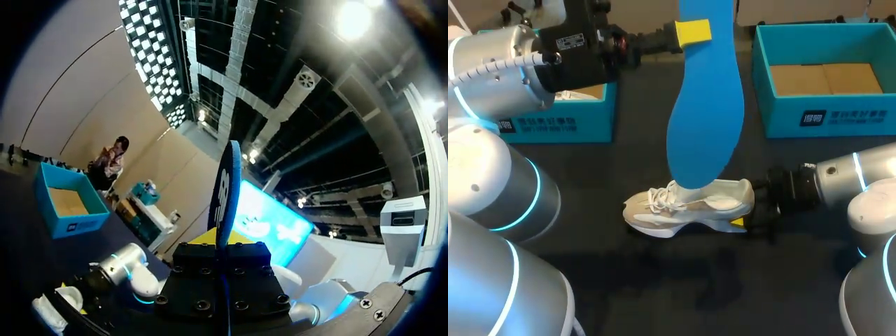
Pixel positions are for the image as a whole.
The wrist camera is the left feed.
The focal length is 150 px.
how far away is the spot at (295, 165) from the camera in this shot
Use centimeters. ~637.8 cm
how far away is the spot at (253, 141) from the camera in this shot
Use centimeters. ~720.4 cm
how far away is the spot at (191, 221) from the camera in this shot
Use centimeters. ~207.6 cm
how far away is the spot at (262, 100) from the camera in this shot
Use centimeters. ~503.3 cm
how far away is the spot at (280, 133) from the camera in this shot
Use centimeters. ~589.0 cm
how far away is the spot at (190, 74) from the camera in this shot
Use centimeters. ~595.5 cm
